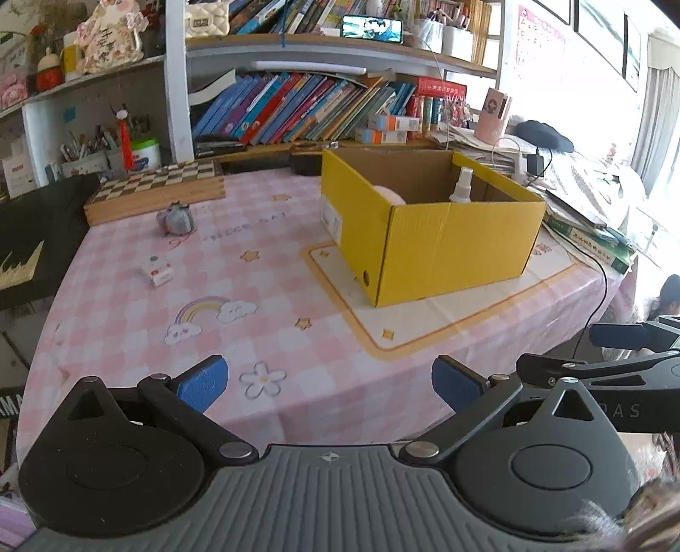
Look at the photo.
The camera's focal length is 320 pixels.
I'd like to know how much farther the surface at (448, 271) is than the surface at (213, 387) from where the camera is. 22.3 centimetres
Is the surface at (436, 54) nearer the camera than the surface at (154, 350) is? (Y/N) N
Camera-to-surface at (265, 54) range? 68.4 centimetres
